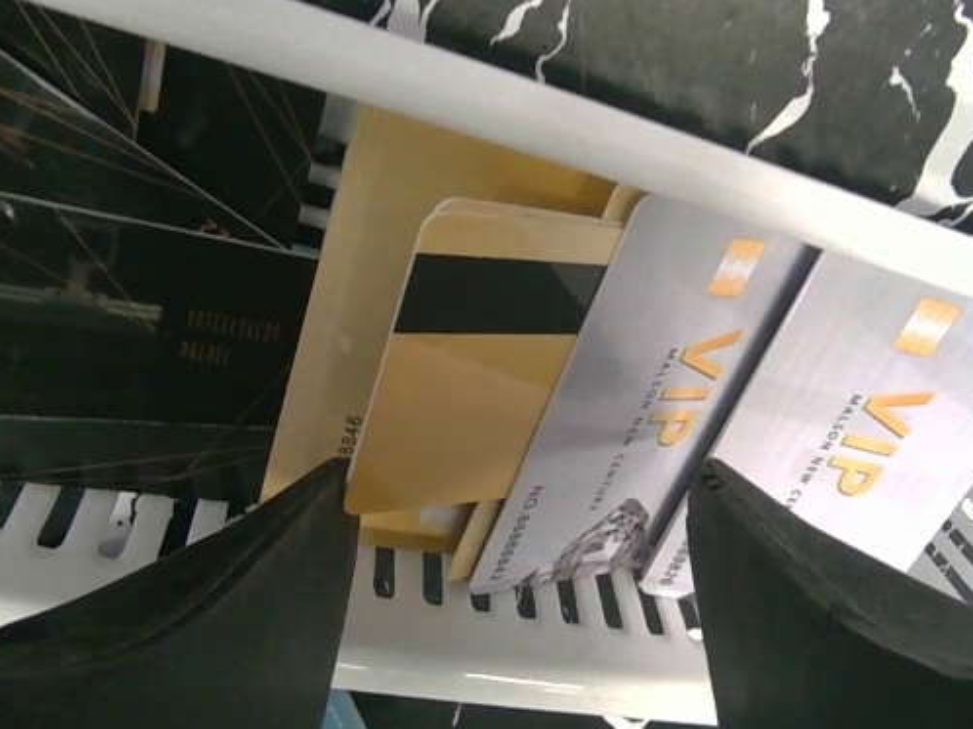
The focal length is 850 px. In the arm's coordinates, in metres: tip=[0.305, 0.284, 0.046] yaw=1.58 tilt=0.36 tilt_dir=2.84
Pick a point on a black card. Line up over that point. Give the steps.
Black card: pixel (8, 337)
Where the gripper would land: (516, 454)
Gap right in the image ≈ -0.079 m
Gap up in the image ≈ 0.030 m
Image right, in the arm's axes = (cos(yaw), sin(yaw)) = (cos(1.58), sin(1.58)) = (-0.009, 1.000)
Image up, in the arm's axes = (-sin(yaw), cos(yaw)) = (-1.000, -0.009)
Move = gap right × image right + gap up × image up = -0.079 × (-0.009, 1.000) + 0.030 × (-1.000, -0.009) = (-0.029, -0.079) m
Target = tip + move = (0.305, 0.284) + (-0.029, -0.079) = (0.276, 0.205) m
Distance to move = √((-0.029)² + (-0.079)²) = 0.084 m
Lined up before the move (within 0.02 m)? 0.084 ≥ 0.02, so no
